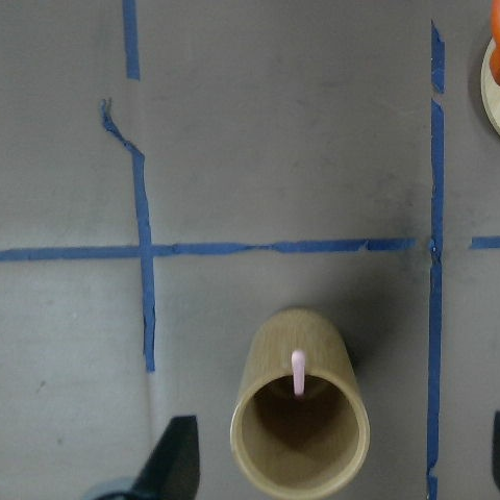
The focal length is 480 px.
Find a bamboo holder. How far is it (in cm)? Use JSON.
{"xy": [295, 339], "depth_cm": 32.1}
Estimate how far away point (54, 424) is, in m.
0.409
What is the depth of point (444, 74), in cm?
37.4
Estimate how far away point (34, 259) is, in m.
0.389
